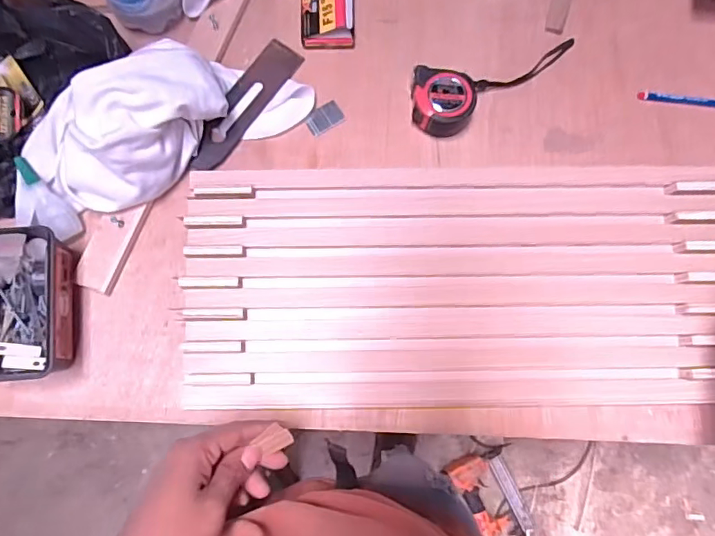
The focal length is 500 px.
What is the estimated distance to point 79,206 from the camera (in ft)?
1.718

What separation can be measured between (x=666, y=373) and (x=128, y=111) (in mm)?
596

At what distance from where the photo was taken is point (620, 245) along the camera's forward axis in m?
0.552

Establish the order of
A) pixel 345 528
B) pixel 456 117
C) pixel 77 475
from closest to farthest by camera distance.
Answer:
pixel 345 528 → pixel 456 117 → pixel 77 475

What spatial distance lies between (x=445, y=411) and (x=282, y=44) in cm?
45.4

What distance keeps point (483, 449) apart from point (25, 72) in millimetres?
1260

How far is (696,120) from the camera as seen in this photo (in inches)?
23.89

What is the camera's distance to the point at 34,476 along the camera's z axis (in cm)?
123.7

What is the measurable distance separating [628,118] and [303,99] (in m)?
0.372

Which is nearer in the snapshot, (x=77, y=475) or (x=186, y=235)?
(x=186, y=235)

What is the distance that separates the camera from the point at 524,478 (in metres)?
1.330

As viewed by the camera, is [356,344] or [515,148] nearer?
[356,344]

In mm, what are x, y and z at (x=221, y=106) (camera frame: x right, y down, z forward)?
(-142, -167, 515)

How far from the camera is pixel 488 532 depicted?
127.6 cm

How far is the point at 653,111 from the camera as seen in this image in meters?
0.600

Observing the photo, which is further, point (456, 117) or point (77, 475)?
point (77, 475)

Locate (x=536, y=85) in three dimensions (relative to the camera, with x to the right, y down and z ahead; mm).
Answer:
(207, -212, 603)

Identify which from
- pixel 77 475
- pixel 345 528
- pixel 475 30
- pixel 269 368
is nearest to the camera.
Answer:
pixel 345 528

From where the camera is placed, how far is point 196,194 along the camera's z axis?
520 mm

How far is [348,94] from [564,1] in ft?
0.935

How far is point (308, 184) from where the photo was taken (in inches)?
21.43

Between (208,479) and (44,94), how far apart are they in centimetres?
46.8

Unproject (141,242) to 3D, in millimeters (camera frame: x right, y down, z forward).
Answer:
(-235, -28, 532)
